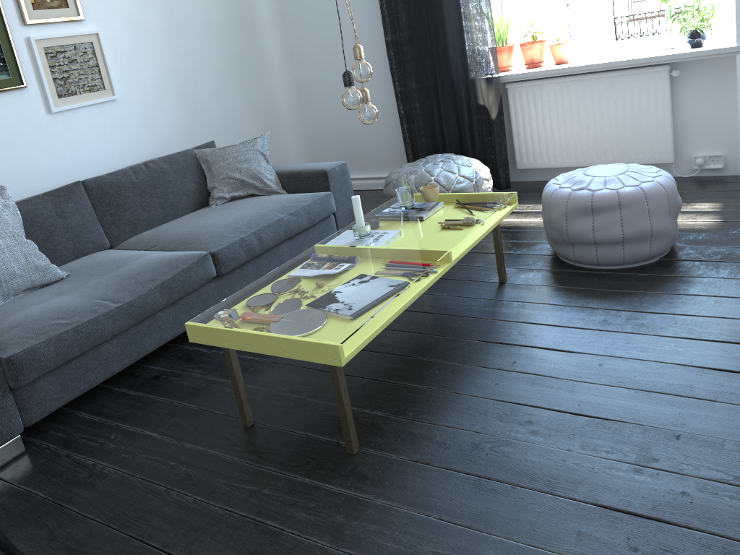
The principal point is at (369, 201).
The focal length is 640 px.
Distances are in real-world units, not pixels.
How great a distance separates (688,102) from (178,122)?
3.18m

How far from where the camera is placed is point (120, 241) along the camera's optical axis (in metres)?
3.31

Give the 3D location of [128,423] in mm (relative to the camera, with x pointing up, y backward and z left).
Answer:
(-788, -2256, 857)

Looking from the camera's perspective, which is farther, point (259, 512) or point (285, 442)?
point (285, 442)

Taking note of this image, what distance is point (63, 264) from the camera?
3.04 m

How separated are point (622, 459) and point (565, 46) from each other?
3.06 metres

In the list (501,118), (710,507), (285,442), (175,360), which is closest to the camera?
(710,507)

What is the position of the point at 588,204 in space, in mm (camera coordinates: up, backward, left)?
(-14, -2745, -943)

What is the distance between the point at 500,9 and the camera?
459 cm

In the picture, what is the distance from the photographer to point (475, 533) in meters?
1.50

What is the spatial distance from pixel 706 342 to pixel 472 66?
2531mm

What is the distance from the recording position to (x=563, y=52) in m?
4.16

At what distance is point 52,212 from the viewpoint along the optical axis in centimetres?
305

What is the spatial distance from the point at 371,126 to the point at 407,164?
958 millimetres

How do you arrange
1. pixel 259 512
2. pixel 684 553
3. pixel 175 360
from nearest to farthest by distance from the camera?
pixel 684 553 → pixel 259 512 → pixel 175 360

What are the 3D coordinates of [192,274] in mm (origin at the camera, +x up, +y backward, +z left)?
(-317, -2751, 767)

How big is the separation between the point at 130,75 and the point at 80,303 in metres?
1.88

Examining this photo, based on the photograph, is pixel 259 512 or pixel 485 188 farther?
pixel 485 188

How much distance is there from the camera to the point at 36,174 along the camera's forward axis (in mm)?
3390

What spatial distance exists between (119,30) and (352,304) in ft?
25.0

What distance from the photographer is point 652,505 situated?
4.87 ft

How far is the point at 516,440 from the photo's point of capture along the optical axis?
1794 mm

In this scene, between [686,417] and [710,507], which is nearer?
[710,507]
